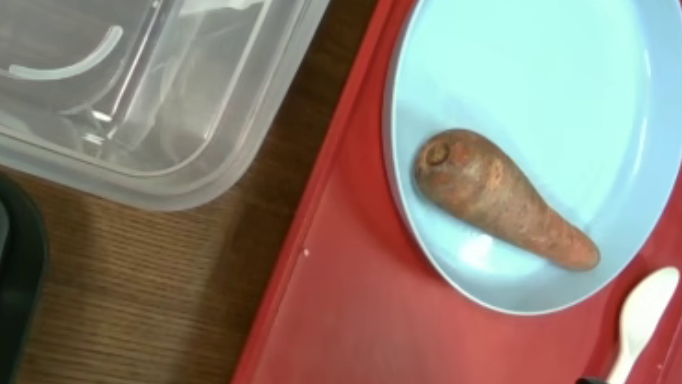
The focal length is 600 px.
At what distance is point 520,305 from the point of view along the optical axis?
0.294 m

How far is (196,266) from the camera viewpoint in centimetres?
22.7

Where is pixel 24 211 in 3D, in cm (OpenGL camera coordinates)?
(-10.6, -0.6, -19.1)

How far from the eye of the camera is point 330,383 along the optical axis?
0.262m

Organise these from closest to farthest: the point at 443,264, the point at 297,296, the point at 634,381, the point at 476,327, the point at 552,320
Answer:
the point at 297,296 → the point at 443,264 → the point at 476,327 → the point at 552,320 → the point at 634,381

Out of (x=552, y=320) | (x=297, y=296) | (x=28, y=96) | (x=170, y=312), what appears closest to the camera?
(x=28, y=96)

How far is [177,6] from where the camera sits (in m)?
0.205

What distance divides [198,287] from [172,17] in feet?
0.331

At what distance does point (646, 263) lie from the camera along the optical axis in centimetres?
36.2

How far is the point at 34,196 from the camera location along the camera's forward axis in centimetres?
19.4

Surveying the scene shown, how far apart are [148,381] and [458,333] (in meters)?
0.149

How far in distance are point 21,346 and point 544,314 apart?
254 mm

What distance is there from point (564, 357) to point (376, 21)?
0.215 metres

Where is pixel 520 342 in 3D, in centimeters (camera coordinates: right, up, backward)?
(9.2, -7.8, -31.9)

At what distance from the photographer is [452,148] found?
241mm

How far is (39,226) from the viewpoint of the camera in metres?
0.194

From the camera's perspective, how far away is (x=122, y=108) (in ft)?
0.652

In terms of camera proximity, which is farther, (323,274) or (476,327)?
(476,327)

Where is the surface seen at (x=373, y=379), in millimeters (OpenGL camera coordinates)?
(14, -85, -274)

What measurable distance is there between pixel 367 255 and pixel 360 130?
5.5 centimetres

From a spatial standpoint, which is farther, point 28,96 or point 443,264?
point 443,264

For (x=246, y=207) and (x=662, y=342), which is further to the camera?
(x=662, y=342)

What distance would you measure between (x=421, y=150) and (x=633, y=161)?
0.446 feet
